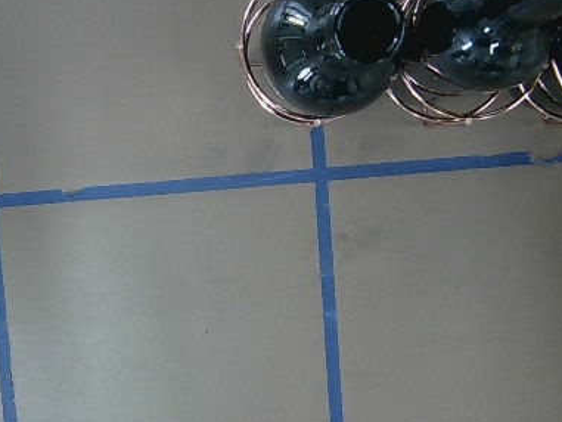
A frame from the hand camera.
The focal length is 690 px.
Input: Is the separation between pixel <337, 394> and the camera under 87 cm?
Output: yes
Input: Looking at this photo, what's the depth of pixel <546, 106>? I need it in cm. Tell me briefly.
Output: Relative to the camera, pixel <546, 106> sits at a depth of 46.1 cm.
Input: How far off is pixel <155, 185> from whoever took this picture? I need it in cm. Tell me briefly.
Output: Relative to the camera, pixel <155, 185> sits at a depth of 50.0 cm.
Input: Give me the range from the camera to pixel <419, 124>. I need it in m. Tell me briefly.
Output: Looking through the camera, pixel <419, 124> is about 0.502 m away.
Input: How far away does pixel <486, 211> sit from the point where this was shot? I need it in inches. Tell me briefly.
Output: In camera coordinates, pixel <486, 211> has a depth of 20.1 in.
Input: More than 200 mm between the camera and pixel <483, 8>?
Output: yes
